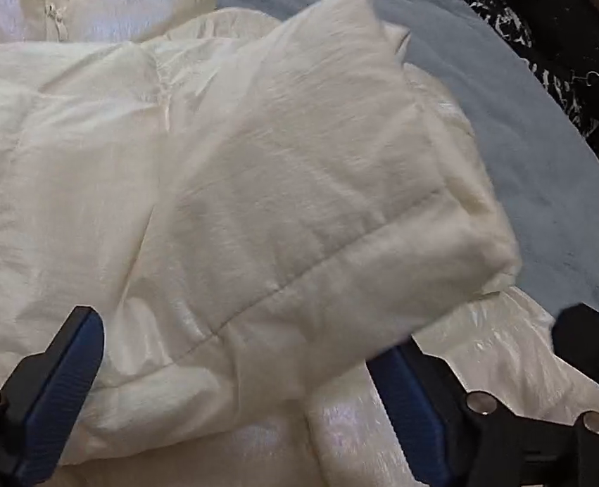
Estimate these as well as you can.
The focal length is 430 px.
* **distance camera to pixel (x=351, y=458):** 170 mm.
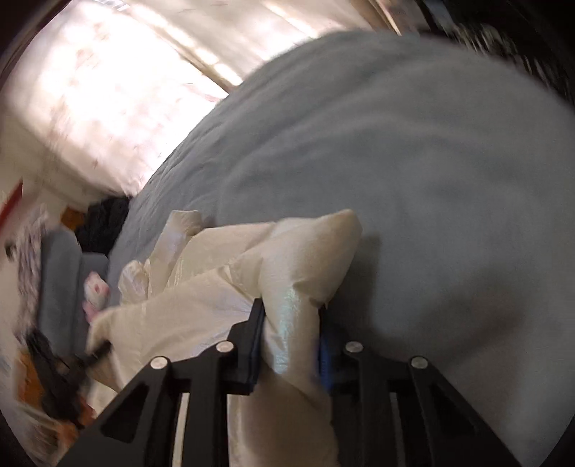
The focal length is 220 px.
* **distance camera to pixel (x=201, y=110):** 913 mm.
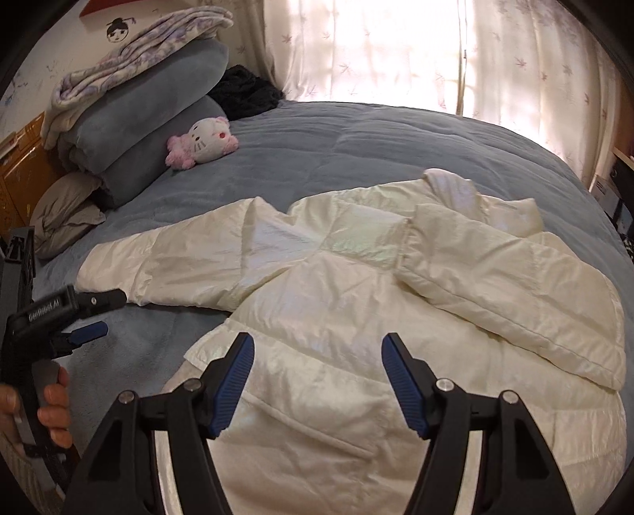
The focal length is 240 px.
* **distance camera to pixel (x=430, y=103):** 892 mm.
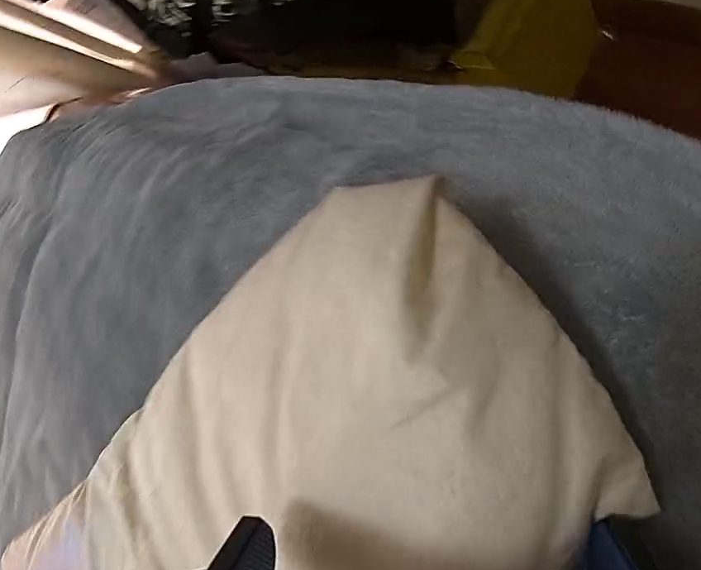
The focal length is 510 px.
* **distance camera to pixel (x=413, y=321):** 114 mm.
